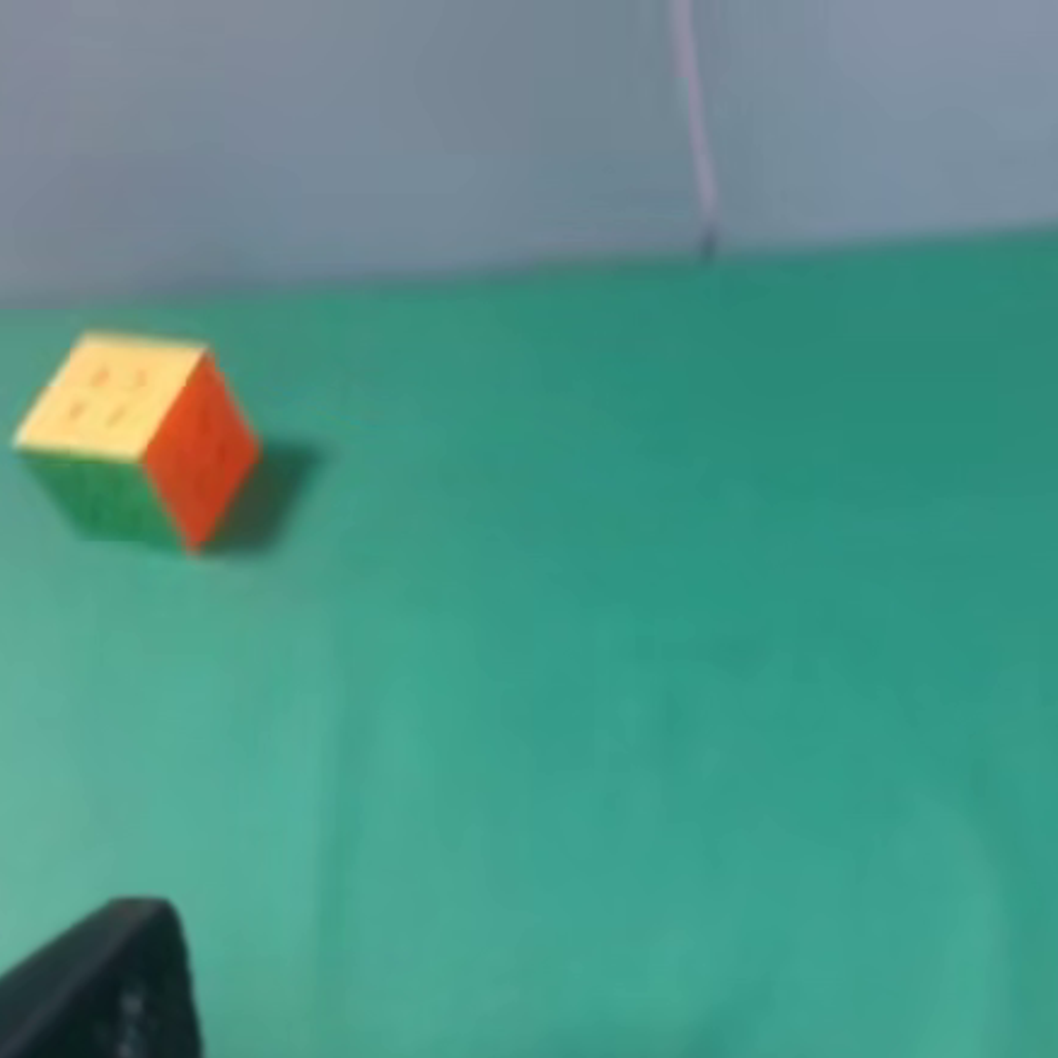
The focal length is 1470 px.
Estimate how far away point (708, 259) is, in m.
0.654
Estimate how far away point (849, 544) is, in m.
0.548
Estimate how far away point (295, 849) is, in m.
0.497
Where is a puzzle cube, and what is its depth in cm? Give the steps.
Position in the image: (138, 440)
Edges: (83, 533), (200, 346)
Size in pixels = sqrt((200 - 83)^2 + (533 - 346)^2) = 221 px
True size ≈ 9.0 cm
Distance from the camera = focal length * true size / size in pixels = 1470 * 9.0 / 221 = 59.9 cm
